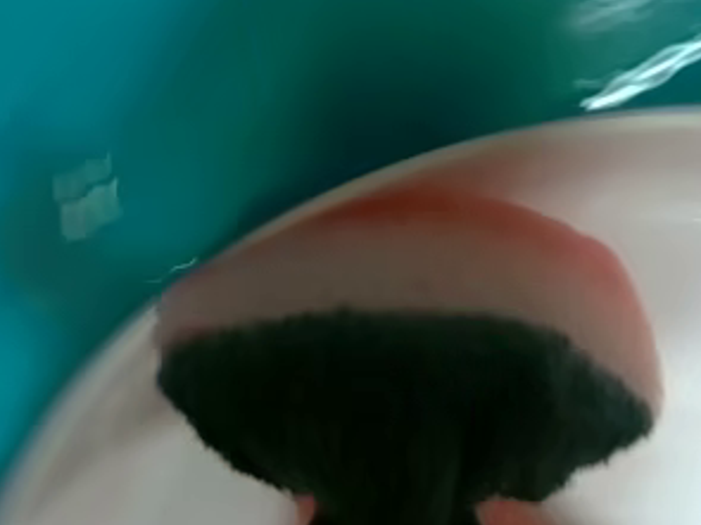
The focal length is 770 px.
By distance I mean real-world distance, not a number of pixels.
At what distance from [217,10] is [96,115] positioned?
0.89 inches

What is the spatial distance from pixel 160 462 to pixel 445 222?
5.5 cm

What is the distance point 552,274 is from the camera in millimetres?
95

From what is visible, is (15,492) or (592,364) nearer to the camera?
(592,364)

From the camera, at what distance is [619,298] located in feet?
0.32

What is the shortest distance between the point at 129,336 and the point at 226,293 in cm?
2.3

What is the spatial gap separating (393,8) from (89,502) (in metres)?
0.08

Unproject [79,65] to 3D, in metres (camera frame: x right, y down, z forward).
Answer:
(-0.037, -0.027, 0.108)

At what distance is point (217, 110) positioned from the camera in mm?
106

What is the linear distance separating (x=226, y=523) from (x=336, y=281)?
0.04 m

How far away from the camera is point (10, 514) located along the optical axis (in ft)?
0.40

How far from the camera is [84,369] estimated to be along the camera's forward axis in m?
0.12

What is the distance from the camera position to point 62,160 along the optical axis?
11.1cm

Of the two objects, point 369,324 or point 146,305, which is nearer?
point 369,324

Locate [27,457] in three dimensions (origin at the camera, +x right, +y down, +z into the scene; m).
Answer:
(-0.049, 0.030, 0.122)

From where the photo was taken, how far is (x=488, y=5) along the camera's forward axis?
99 mm

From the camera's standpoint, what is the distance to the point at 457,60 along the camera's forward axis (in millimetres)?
101

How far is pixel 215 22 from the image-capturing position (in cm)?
10.4

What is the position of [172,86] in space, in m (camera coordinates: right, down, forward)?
(-0.024, -0.024, 0.106)

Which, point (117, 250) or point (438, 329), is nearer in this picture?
point (438, 329)

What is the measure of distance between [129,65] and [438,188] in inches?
1.80
